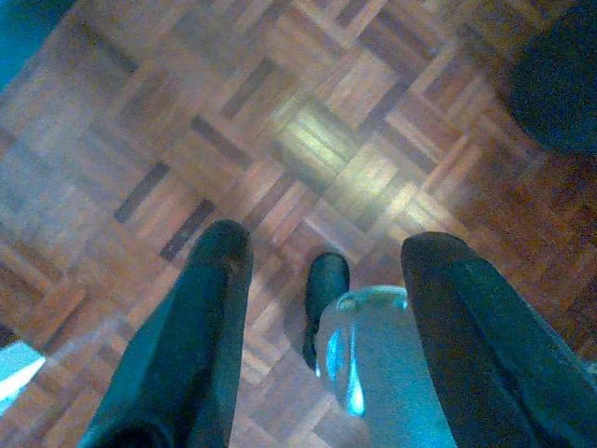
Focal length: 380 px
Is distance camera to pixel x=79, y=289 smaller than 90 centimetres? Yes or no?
Yes.
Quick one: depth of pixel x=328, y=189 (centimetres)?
Maybe 66.2 centimetres.
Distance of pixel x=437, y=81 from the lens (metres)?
0.664 metres or so.
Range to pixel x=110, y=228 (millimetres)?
About 663 millimetres.
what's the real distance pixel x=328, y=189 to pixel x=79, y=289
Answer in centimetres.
Straight line: 47.0 centimetres.
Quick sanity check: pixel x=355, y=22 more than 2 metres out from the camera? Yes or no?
No.
